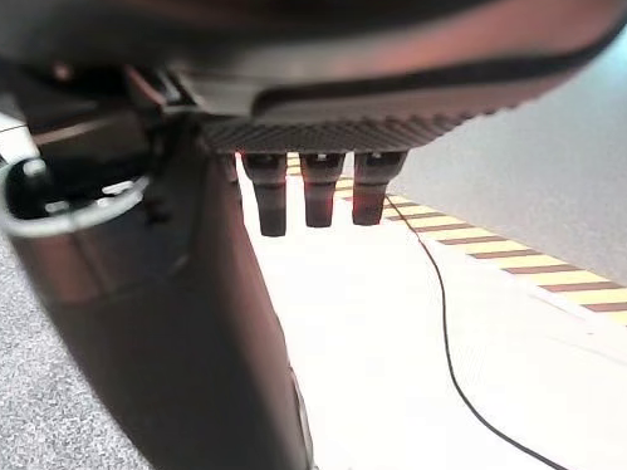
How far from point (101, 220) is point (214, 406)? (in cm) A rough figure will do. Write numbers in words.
Three centimetres

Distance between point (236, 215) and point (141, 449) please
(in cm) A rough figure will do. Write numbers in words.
Four centimetres

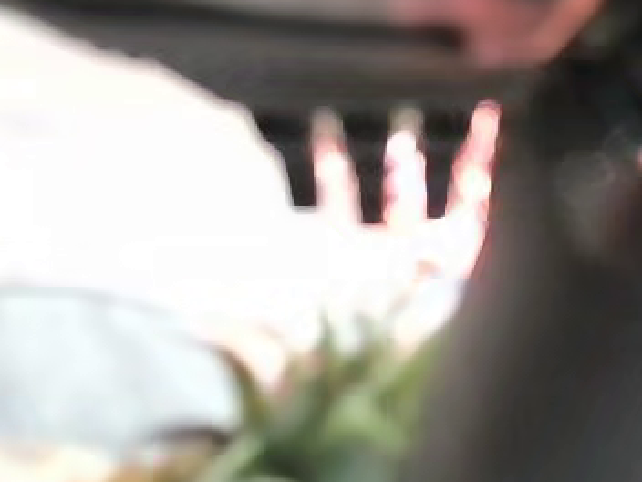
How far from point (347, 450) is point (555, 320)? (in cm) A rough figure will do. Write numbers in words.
Twelve centimetres

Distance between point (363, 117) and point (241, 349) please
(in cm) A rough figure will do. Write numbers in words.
Fourteen centimetres

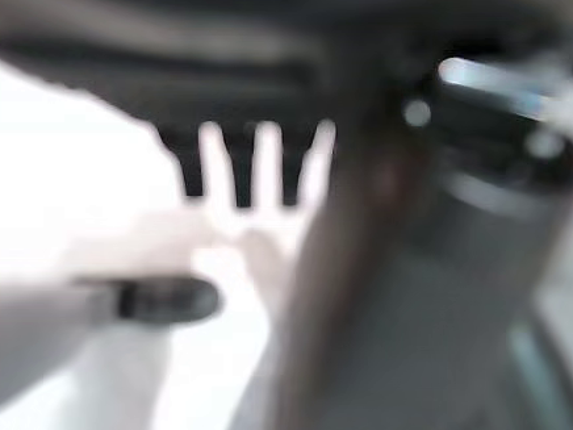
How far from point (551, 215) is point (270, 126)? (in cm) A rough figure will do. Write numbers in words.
Four centimetres

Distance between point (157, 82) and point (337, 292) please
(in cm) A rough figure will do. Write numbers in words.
Four centimetres

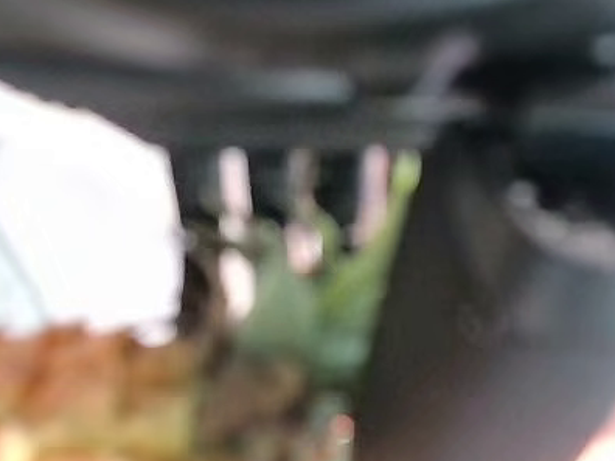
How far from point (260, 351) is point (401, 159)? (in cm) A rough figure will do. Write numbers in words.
Five centimetres

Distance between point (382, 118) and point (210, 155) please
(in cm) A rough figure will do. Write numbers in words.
Six centimetres

